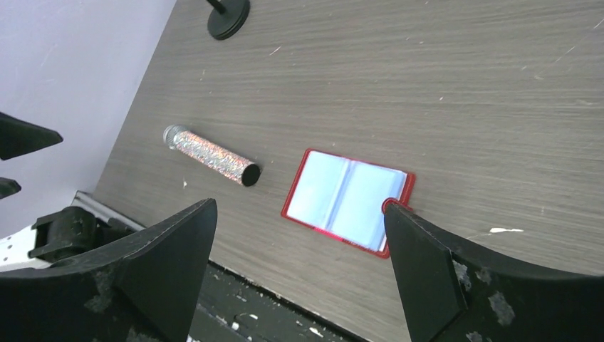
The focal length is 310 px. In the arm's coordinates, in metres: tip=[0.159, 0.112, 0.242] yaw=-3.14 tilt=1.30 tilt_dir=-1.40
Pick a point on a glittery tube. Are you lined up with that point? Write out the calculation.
Glittery tube: at (236, 167)
Going straight down, the gripper lands at: (411, 255)
Gap right in the image ≈ -0.229 m
Gap up in the image ≈ 0.133 m
Image right, in the arm's axes = (cos(yaw), sin(yaw)) = (cos(-3.14), sin(-3.14)) = (-1.000, -0.002)
Image up, in the arm's axes = (-sin(yaw), cos(yaw)) = (0.002, -1.000)
Move = gap right * image right + gap up * image up = -0.229 * (-1.000, -0.002) + 0.133 * (0.002, -1.000) = (0.229, -0.133) m
Target = tip + move = (0.159, 0.112) + (0.229, -0.133) = (0.388, -0.021) m
Length of the move = sqrt(0.229^2 + (-0.133)^2) = 0.265 m
Lined up (within 0.02 m)? 0.265 >= 0.02, so no
